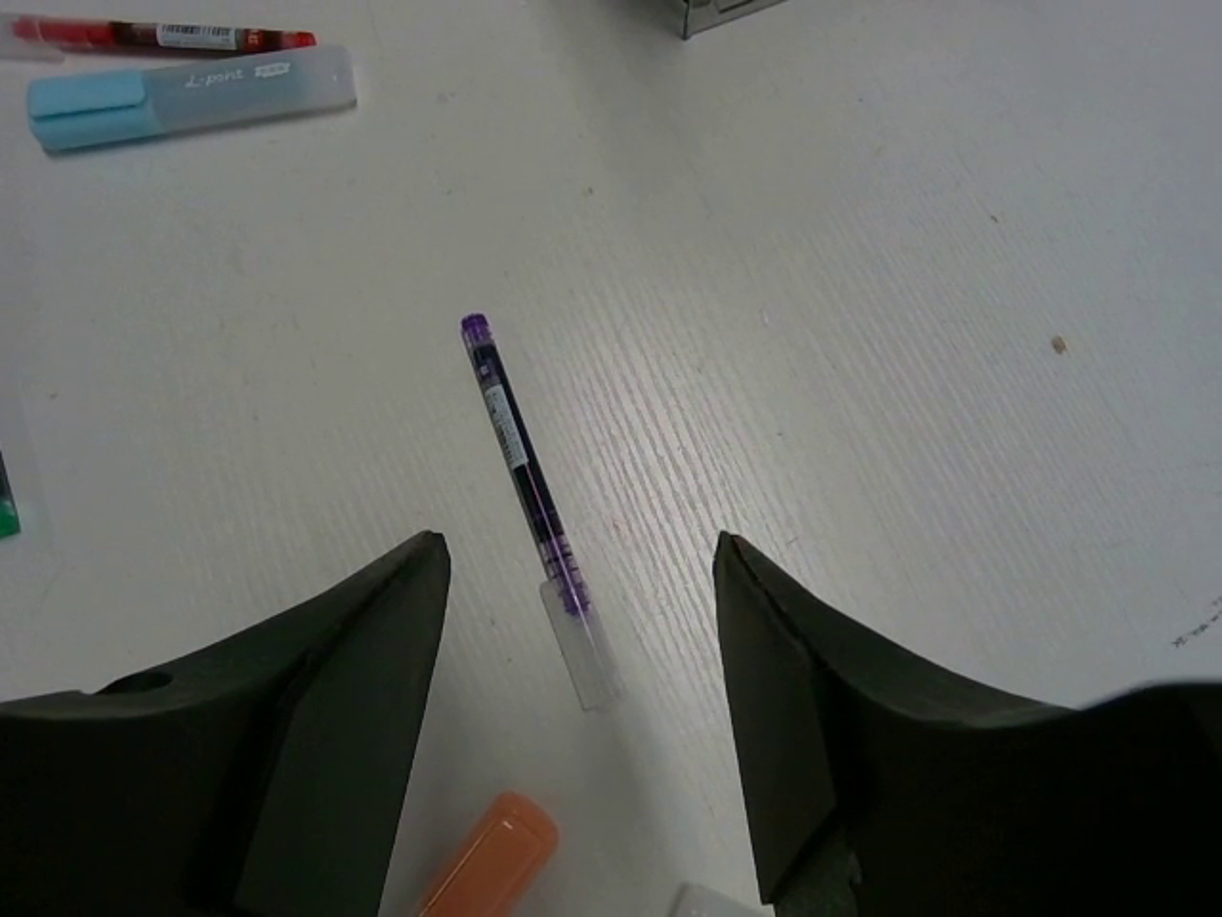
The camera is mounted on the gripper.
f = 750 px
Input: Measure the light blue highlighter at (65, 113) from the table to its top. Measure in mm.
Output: about 16 millimetres
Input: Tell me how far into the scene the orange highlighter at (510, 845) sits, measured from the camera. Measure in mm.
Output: about 224 millimetres
